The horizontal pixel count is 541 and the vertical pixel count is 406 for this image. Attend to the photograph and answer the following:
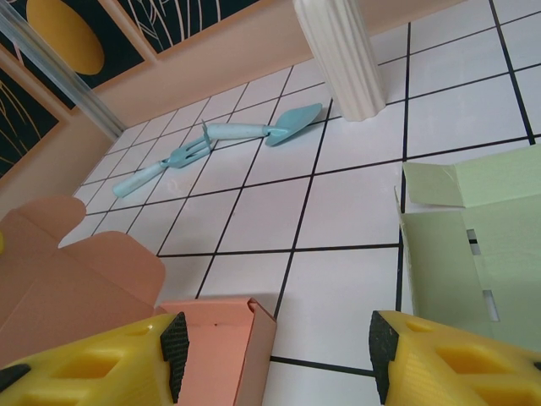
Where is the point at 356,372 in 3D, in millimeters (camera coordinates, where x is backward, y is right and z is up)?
(-224, 58, -112)

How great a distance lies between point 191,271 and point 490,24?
45.9 cm

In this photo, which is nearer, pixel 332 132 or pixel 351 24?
pixel 351 24

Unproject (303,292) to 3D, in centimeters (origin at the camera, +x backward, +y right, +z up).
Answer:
(-28.5, 2.9, -7.3)

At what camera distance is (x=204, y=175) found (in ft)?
1.642

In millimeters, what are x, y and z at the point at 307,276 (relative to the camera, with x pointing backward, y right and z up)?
(-294, 33, -61)

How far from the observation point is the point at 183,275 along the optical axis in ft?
1.239

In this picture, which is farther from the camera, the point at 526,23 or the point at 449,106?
the point at 526,23

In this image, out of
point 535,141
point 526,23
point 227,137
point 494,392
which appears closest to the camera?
point 494,392

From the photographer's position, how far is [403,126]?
0.357 metres

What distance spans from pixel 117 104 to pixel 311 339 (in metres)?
0.828

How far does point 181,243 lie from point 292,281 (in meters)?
0.181

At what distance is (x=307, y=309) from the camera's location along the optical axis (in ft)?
0.896

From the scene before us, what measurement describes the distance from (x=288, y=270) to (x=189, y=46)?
0.560 meters

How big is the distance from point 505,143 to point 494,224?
3.65 inches

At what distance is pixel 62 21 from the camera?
71.3 cm

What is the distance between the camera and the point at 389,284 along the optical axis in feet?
0.827

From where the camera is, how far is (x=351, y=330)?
244 millimetres

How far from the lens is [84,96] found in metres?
0.841

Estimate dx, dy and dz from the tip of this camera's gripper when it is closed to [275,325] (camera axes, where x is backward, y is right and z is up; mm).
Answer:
(-181, 2, -63)

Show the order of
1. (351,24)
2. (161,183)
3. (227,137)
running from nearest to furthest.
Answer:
(351,24)
(227,137)
(161,183)

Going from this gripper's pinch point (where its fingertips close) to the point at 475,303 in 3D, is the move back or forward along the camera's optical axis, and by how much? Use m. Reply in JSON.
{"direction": "forward", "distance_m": 0.117}

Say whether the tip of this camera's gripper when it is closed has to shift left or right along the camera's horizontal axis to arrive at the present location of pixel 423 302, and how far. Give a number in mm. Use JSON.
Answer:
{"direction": "right", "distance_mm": 105}

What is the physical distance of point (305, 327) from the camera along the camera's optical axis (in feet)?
0.863

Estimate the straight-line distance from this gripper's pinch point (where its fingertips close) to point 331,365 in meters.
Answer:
0.166

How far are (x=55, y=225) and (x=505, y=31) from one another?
1.604ft

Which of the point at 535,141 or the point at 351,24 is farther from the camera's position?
the point at 351,24
